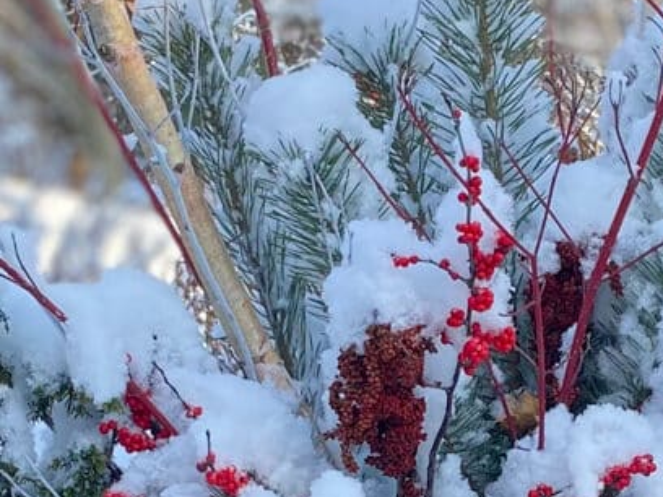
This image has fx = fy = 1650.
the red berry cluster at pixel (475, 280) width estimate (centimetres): 6.2
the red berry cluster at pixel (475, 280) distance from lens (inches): 42.4
